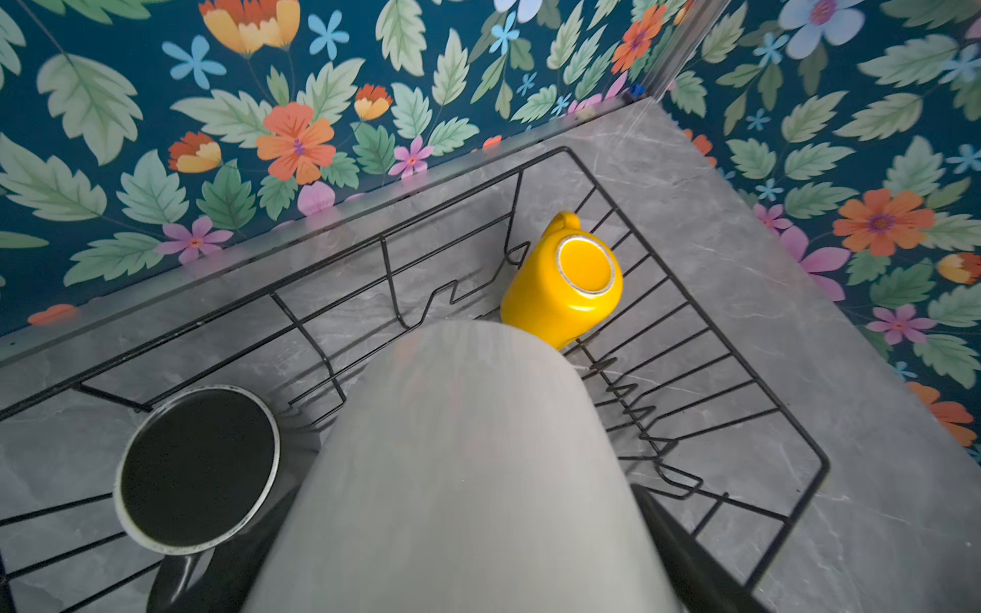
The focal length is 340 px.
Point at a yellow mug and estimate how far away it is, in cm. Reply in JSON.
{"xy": [563, 292], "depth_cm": 26.3}
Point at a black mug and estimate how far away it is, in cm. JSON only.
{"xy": [216, 463], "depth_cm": 18.7}
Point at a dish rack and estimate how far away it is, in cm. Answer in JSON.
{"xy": [703, 407], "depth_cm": 39.1}
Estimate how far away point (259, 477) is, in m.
0.188
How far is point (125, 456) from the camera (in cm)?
18.1
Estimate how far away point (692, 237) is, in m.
0.478
